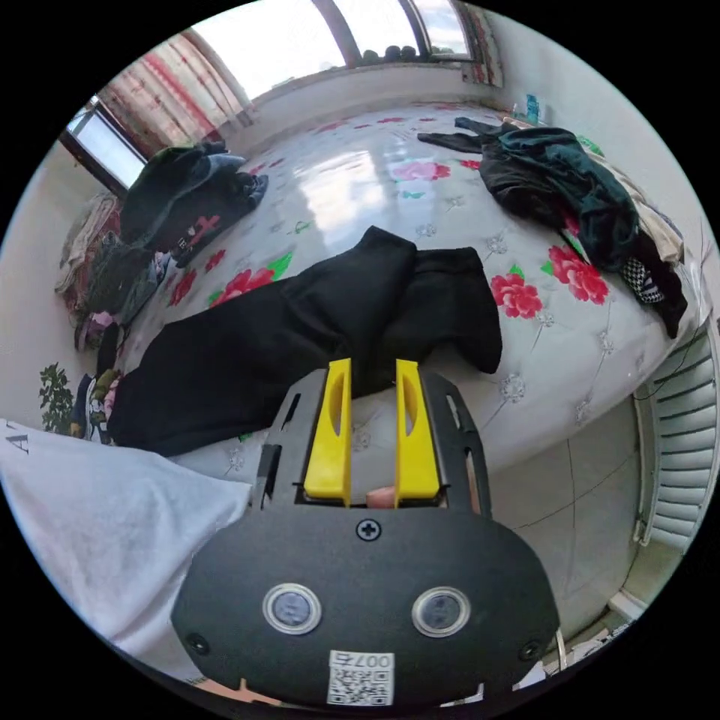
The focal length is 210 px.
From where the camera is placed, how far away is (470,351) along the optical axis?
0.794 feet

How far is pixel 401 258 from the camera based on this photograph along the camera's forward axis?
0.962ft

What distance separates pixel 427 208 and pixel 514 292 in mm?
266

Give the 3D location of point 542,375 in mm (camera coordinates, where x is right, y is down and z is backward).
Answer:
(251, 12, -230)

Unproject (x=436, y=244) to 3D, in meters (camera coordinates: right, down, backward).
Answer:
(0.137, -0.222, -0.335)

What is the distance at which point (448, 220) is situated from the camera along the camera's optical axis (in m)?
0.348

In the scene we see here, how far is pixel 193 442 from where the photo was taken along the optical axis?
1.066 feet

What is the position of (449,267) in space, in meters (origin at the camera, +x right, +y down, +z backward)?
(0.132, -0.149, -0.282)

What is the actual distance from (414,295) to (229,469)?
0.416 meters

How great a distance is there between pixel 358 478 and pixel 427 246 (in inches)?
15.53

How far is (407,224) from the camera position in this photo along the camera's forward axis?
0.367m

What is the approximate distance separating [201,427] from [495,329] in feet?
1.675

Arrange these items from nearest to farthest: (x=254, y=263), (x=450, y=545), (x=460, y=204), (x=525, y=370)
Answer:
(x=450, y=545)
(x=525, y=370)
(x=460, y=204)
(x=254, y=263)

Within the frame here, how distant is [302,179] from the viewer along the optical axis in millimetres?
567

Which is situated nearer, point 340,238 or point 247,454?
point 247,454

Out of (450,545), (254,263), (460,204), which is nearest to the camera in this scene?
(450,545)

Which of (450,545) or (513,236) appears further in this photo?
(513,236)

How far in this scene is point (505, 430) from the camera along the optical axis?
22.6cm

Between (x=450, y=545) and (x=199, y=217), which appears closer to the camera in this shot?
(x=450, y=545)

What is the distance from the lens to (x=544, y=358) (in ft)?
0.772

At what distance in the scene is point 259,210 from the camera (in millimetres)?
568

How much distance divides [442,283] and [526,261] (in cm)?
19.5

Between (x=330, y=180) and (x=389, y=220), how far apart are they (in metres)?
0.349
